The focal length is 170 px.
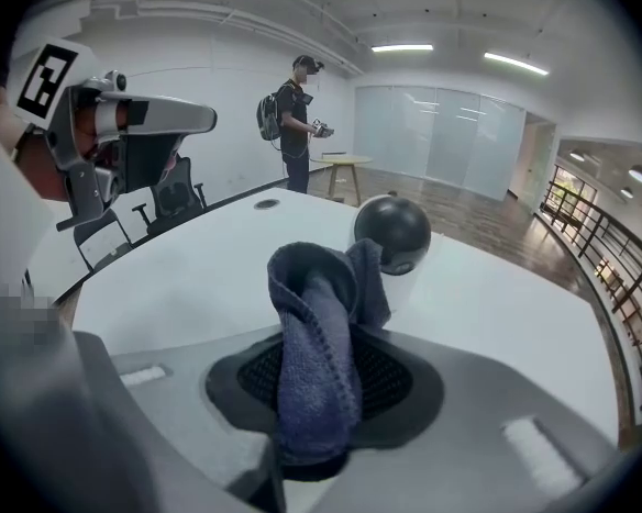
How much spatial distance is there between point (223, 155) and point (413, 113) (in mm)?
4047

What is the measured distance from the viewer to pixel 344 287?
3.98 inches

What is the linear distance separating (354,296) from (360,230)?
1.89 inches

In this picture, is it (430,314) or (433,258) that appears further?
(433,258)

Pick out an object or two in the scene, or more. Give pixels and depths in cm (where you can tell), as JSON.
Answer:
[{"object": "folded dark blue-grey cloth", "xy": [314, 336]}, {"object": "dark ball", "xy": [393, 235], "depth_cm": 10.5}]

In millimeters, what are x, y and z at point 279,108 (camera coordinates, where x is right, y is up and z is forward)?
(-339, 1170, 1020)

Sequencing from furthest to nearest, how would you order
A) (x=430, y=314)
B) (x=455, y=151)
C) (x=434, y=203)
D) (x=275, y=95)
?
(x=455, y=151)
(x=434, y=203)
(x=275, y=95)
(x=430, y=314)

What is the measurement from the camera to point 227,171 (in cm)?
214.1

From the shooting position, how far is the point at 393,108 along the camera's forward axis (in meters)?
2.89

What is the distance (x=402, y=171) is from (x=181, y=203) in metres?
4.48

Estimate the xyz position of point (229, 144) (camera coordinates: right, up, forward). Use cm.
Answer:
(-135.0, 160.1, 194.4)

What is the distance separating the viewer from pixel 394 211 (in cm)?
10.6

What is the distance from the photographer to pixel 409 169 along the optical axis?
3525 millimetres

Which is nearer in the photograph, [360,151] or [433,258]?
[433,258]

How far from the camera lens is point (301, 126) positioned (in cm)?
108.9

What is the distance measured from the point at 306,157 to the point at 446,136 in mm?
3651

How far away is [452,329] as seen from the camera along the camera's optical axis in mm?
143

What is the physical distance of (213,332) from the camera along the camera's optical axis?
0.511ft
